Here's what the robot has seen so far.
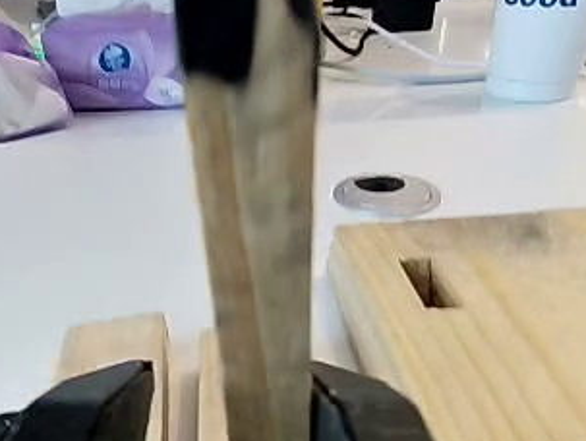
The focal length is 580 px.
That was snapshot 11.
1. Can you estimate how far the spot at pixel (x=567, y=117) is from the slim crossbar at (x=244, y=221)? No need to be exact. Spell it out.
four hundred seventy-three millimetres
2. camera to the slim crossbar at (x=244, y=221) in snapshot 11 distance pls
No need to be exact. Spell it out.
sixty-five millimetres
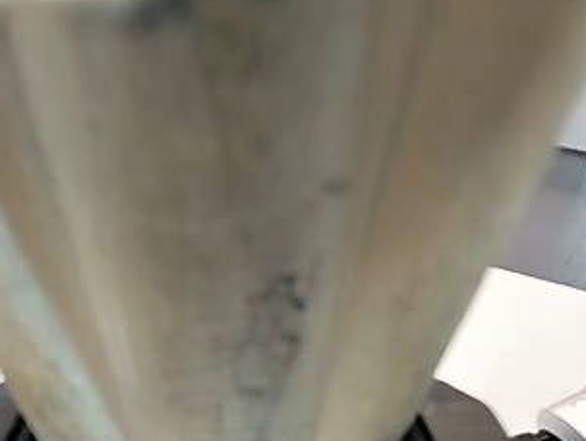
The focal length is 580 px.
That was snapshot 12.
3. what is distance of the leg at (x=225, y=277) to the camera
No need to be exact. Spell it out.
fifty millimetres
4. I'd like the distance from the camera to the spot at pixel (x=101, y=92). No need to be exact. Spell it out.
forty-one millimetres
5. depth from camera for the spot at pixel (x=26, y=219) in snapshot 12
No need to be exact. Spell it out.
forty-seven millimetres
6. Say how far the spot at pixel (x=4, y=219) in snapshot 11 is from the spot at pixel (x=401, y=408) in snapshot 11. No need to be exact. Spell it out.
three hundred millimetres
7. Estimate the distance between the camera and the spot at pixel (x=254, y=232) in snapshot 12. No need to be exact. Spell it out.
forty-seven millimetres
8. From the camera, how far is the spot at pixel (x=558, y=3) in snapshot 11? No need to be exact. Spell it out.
four hundred ninety-five millimetres
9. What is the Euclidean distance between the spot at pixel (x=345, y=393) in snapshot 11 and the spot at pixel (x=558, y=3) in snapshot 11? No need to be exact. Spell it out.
four hundred eighty-six millimetres
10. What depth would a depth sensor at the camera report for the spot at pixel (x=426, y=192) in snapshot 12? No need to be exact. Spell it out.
fifty millimetres
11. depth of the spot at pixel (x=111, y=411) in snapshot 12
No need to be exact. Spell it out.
fifty-seven millimetres
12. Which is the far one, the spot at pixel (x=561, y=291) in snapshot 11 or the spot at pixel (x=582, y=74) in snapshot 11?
the spot at pixel (x=582, y=74) in snapshot 11
